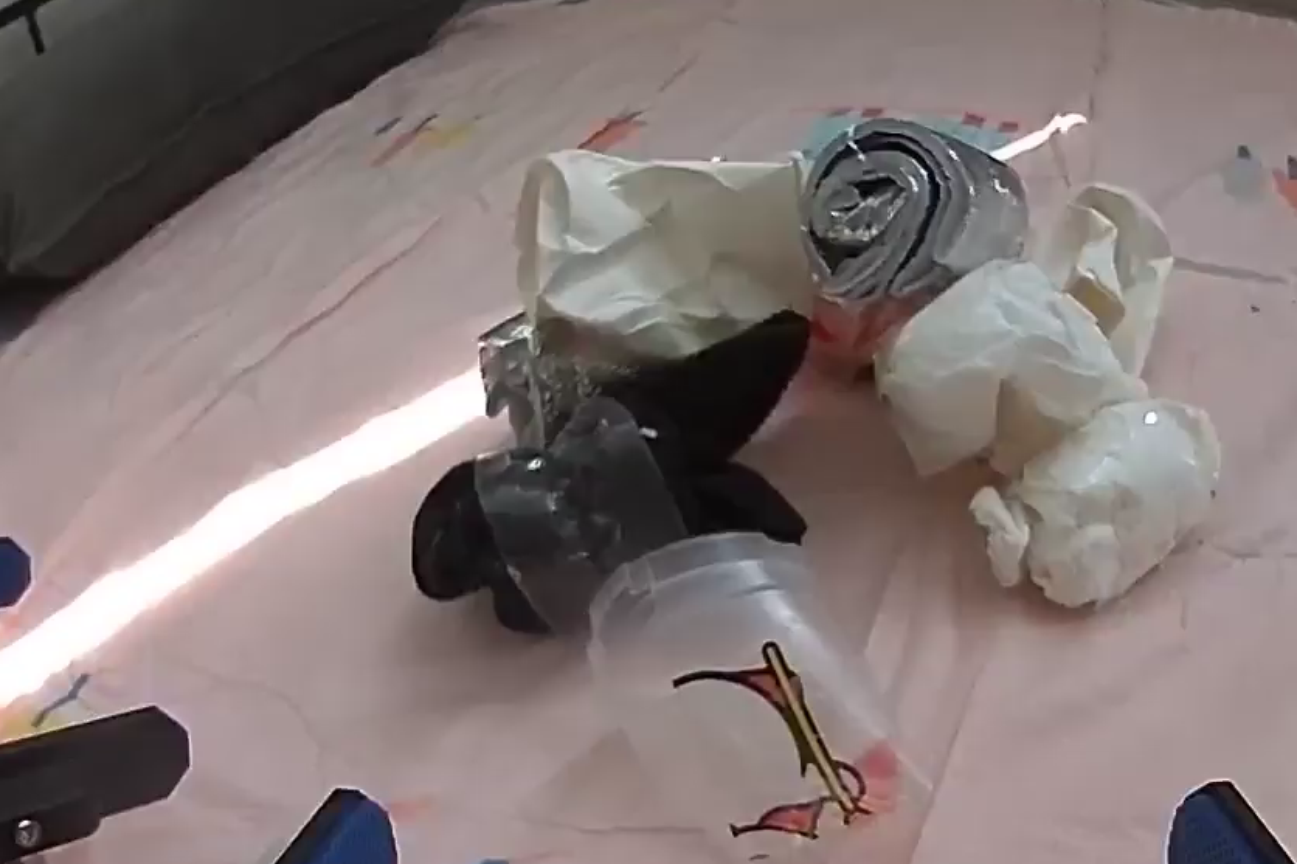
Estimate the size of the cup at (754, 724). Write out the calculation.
Actual size ≈ 7.0 cm
Opposite edges: (660, 550), (816, 837)
Apparent size = √((816 − 660)² + (837 − 550)²) = 327 px
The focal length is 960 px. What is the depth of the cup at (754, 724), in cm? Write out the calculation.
Distance from the camera = focal length × actual size ÷ apparent size = 960 × 7.0 ÷ 327 = 20.6 cm
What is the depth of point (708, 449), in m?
0.259
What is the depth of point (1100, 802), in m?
0.211
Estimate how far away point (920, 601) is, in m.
0.262
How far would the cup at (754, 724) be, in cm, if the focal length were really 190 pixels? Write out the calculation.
Distance from the camera = focal length × actual size ÷ apparent size = 190 × 7.0 ÷ 327 = 4.1 cm
